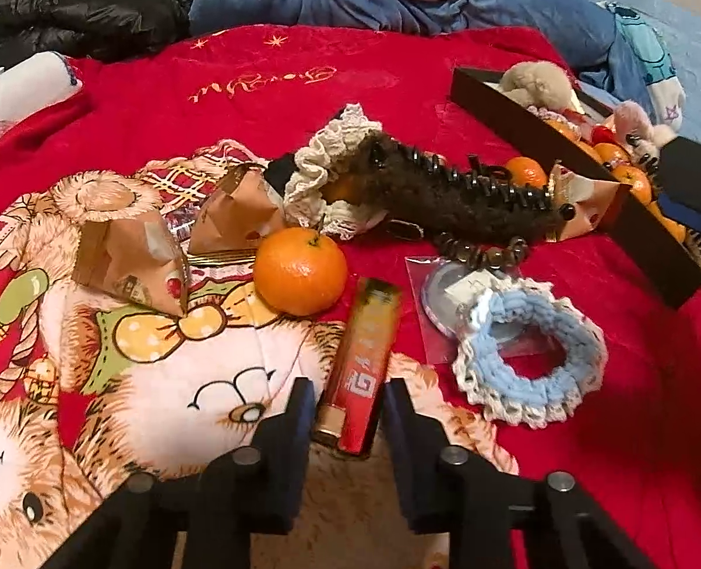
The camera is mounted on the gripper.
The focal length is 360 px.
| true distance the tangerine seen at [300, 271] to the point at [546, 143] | 24 centimetres |
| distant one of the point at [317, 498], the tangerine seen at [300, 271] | the tangerine seen at [300, 271] |
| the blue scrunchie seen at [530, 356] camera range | 14 centimetres |
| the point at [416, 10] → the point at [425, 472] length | 80 centimetres |
